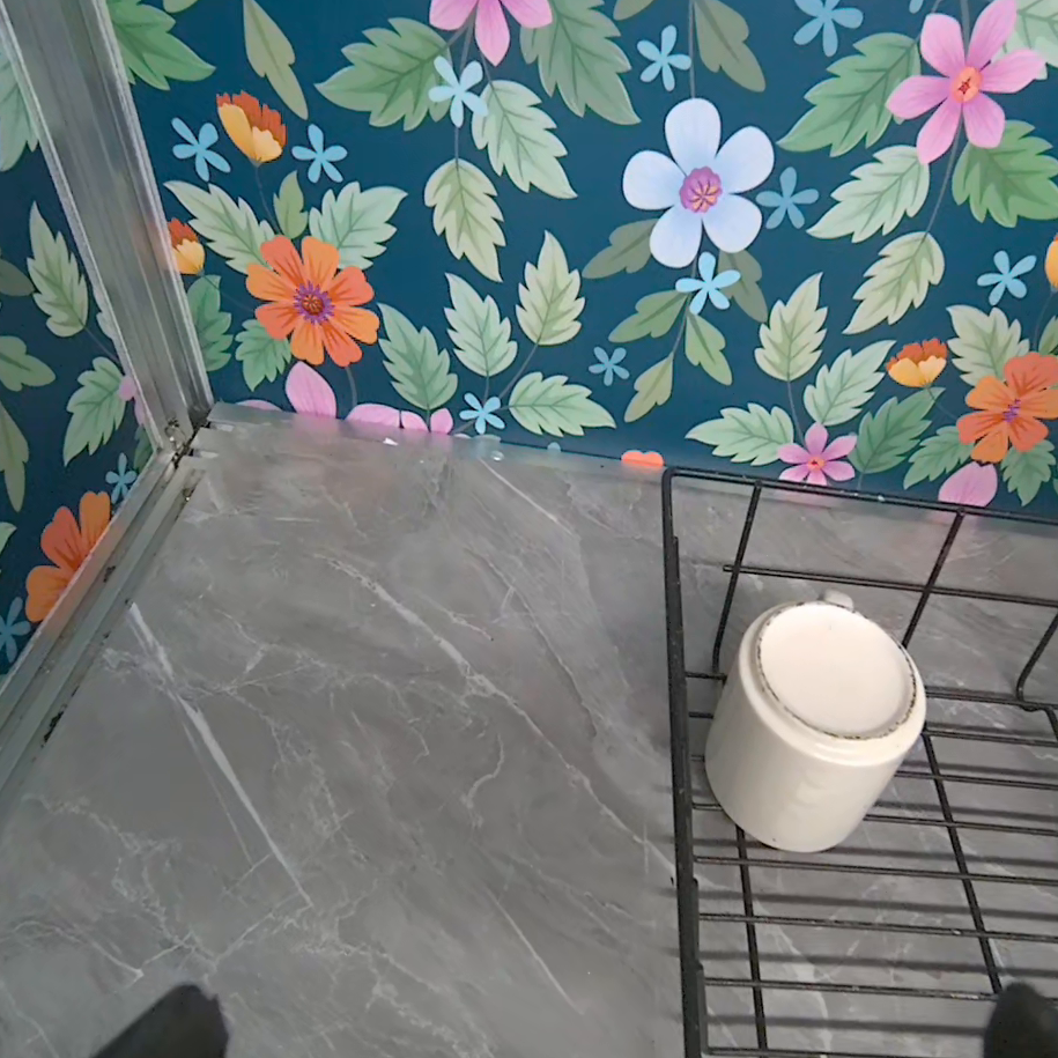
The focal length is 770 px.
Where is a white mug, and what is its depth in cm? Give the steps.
Location: (825, 702)
Edge pixels: (741, 827), (870, 621)
Apparent size = √((870 − 741)² + (827 − 621)²) = 243 px
Actual size ≈ 10.8 cm
Distance from the camera = focal length × actual size / apparent size = 770 × 10.8 / 243 = 34.2 cm
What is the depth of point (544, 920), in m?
0.355
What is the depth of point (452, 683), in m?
0.430
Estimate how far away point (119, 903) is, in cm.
33.8
